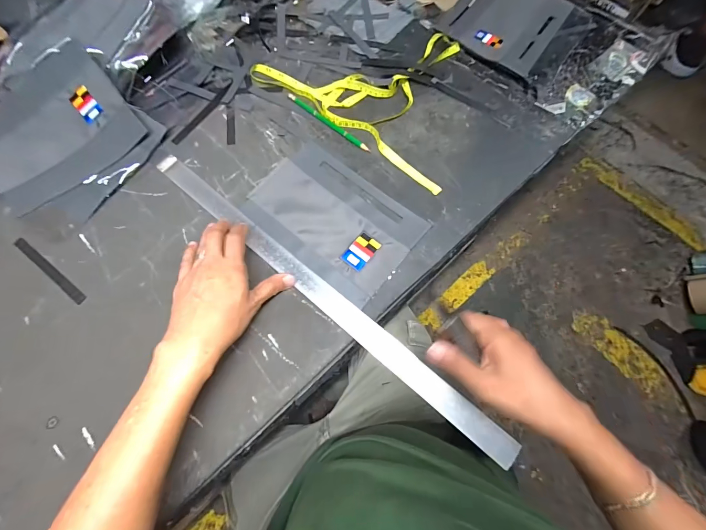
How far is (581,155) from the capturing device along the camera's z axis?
1.643m

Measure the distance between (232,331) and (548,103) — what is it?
0.597m

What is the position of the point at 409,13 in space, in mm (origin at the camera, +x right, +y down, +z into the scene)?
(101, -456, 586)

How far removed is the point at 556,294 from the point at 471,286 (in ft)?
1.161

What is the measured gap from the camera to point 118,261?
0.418 m

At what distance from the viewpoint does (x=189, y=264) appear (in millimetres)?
365

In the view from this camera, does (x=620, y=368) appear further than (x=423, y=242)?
Yes

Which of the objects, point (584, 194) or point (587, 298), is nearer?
point (587, 298)

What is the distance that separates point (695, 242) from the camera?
58.14 inches

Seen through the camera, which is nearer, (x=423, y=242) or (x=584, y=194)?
(x=423, y=242)

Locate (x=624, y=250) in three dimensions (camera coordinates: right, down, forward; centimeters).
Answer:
(121.9, -6.5, 149.9)

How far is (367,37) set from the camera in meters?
0.560

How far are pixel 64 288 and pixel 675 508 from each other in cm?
67.6

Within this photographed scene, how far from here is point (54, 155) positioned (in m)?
0.454

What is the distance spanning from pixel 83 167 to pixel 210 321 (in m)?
0.354

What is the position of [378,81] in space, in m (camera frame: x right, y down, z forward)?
(0.040, -0.296, 0.519)

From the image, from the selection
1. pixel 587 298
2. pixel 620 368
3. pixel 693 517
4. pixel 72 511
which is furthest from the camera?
pixel 587 298

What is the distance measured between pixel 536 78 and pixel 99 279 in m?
0.745

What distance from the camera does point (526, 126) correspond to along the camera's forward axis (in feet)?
1.661

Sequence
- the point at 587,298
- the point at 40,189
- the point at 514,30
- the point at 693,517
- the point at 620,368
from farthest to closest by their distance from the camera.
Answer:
the point at 587,298 → the point at 620,368 → the point at 514,30 → the point at 40,189 → the point at 693,517

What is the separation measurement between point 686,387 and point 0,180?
6.632 ft

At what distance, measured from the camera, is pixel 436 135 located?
1.637ft

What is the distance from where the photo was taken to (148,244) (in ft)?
1.400
